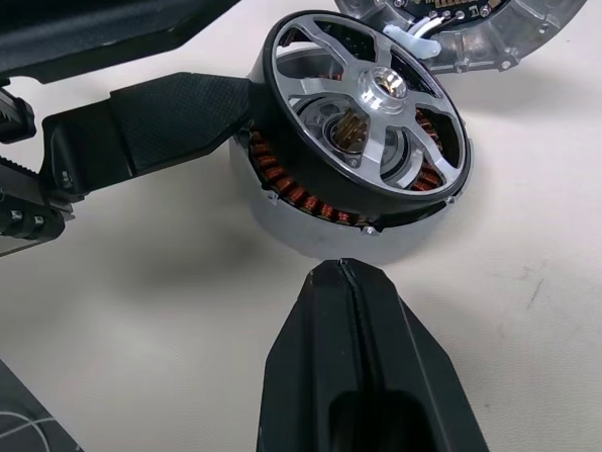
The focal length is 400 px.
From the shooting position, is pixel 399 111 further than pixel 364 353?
Yes

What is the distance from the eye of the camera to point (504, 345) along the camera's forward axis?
133 mm

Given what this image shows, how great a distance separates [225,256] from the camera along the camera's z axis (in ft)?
0.519

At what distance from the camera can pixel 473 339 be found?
0.443 feet

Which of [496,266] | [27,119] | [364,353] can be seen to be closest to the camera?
[364,353]

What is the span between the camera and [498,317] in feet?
0.454

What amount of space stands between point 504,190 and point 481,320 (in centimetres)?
5.7

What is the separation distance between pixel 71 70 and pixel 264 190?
0.066 m

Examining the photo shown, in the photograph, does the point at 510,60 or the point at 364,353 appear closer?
the point at 364,353

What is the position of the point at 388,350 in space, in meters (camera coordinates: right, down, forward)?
(0.013, 0.019, 0.062)

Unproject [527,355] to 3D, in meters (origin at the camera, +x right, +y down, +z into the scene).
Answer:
(0.074, 0.042, 0.131)

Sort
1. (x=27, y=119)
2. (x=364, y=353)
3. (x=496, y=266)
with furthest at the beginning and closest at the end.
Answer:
(x=496, y=266) → (x=27, y=119) → (x=364, y=353)

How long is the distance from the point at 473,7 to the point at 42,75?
5.75 inches

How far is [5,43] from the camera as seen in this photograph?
71mm

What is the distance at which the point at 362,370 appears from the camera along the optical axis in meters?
0.061

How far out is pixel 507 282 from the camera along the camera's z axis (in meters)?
0.145

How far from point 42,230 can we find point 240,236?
0.250 feet

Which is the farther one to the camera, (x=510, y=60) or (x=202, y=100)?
(x=510, y=60)

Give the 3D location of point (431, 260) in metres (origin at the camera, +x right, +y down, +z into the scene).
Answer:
(0.049, 0.013, 0.150)

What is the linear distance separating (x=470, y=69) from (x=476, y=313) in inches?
3.94

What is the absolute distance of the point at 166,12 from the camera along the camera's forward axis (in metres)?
0.075

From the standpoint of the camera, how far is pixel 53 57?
0.242 ft
